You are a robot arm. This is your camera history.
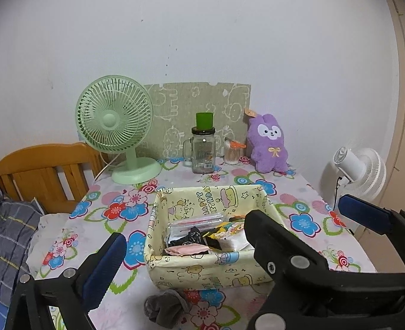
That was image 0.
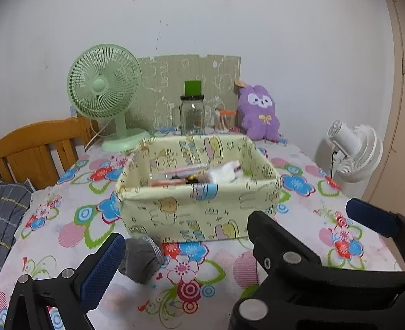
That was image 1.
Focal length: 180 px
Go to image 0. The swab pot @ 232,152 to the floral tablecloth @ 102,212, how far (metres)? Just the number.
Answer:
0.447
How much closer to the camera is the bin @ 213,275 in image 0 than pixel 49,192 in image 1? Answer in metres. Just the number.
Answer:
0.118
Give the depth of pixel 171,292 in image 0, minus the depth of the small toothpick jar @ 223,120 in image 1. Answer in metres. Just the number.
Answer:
-0.412
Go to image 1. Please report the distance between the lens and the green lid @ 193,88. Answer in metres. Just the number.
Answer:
0.508
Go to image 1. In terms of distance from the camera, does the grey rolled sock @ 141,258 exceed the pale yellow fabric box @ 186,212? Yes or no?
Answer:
No
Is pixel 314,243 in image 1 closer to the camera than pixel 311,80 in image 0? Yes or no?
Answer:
Yes
